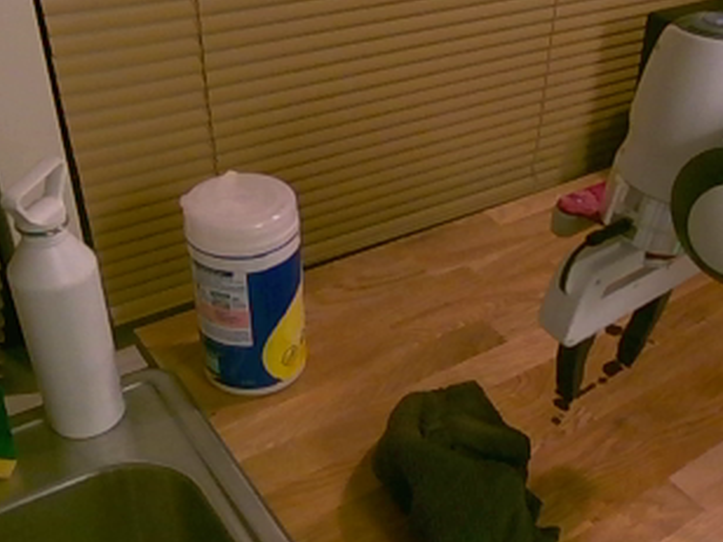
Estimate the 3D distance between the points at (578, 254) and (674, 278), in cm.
15.0
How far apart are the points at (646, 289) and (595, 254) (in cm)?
9.3
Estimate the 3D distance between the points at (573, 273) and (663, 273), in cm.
11.7
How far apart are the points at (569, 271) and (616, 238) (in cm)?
4.7
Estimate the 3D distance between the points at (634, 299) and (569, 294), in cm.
8.2
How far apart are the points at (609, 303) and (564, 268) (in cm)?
5.3
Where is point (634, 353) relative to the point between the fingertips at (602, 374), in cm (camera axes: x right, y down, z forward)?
3.3, -1.8, 1.8
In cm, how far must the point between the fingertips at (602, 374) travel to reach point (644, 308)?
7.3
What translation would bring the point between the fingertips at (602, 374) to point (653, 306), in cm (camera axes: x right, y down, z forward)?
4.5, -6.4, -1.8
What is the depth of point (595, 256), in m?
0.715
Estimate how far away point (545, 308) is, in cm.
74.2
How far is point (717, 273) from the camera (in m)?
0.604
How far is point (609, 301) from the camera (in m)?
0.744
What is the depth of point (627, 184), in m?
0.718
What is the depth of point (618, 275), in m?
0.730
